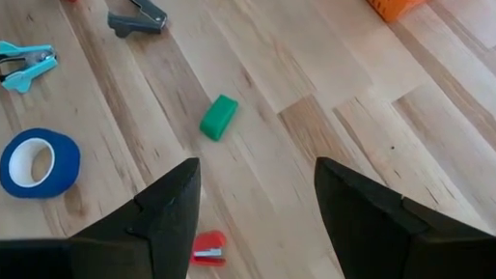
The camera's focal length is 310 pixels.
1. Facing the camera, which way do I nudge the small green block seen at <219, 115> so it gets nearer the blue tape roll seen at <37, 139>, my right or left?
Right
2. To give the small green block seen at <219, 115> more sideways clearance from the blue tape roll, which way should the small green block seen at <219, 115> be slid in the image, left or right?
Right
